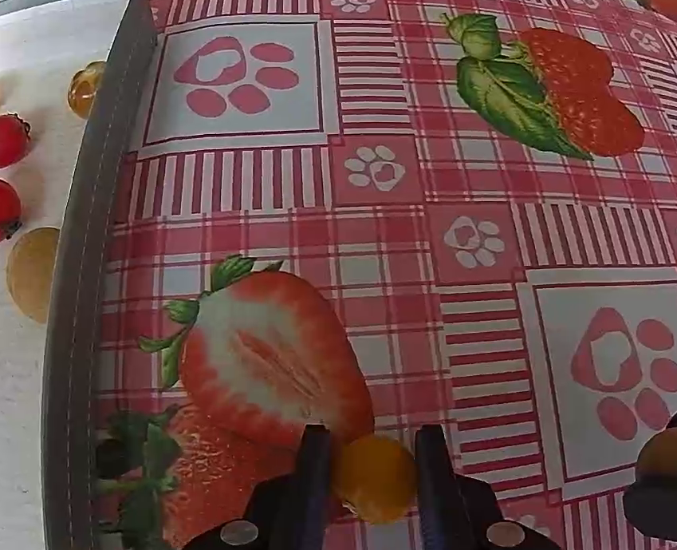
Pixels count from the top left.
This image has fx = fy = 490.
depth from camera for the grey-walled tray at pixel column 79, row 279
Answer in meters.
The camera is 0.116 m from the grey-walled tray at pixel column 79, row 279.

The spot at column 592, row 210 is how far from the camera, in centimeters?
Looks like 15.9 cm.

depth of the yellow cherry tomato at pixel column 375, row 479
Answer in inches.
Estimated at 4.2 in.

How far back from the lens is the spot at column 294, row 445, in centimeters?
Depth: 12.6 cm.

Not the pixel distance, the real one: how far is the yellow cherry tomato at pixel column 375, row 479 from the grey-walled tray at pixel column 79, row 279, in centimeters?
About 9.0 cm.

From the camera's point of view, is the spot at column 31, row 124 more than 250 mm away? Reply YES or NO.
NO.

